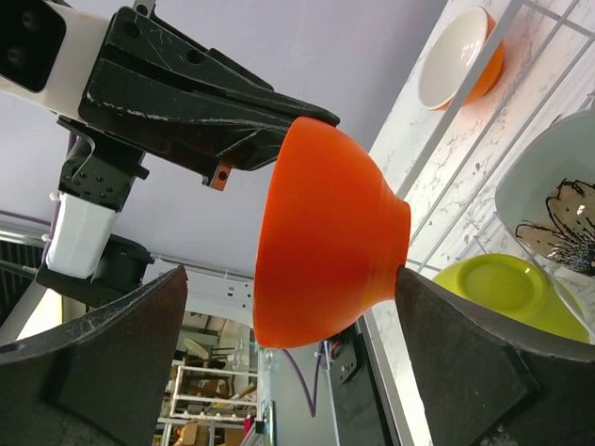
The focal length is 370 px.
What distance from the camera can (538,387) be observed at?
0.06 metres

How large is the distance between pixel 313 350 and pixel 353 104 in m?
0.50

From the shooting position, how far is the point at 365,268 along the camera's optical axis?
145 millimetres

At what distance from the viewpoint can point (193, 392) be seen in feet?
13.44

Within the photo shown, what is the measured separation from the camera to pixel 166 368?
0.12 metres

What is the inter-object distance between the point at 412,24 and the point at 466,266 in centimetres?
55.5

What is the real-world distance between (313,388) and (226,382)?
392.7 centimetres

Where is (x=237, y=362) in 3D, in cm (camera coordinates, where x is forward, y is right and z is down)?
(438.9, -71.7, 167.6)

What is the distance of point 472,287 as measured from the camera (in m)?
0.24

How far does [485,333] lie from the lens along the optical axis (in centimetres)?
8.2

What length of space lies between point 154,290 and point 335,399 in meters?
0.57

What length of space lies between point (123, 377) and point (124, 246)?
478 mm

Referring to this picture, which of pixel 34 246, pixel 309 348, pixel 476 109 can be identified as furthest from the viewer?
pixel 34 246

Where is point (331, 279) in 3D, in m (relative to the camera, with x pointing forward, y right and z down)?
(0.139, 0.013, 0.021)

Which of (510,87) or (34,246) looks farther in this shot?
(34,246)

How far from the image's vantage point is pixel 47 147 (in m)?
0.75

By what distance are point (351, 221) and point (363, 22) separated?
0.62 metres

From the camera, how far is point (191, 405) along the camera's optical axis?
3833 mm

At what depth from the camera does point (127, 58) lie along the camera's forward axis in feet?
0.61

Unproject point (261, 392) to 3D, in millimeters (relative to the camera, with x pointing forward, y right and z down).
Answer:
(1019, -101, 474)

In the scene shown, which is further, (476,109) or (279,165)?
(476,109)

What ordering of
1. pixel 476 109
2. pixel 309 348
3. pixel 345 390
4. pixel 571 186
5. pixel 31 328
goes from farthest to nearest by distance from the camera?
pixel 31 328 → pixel 309 348 → pixel 345 390 → pixel 476 109 → pixel 571 186

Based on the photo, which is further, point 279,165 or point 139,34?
point 139,34
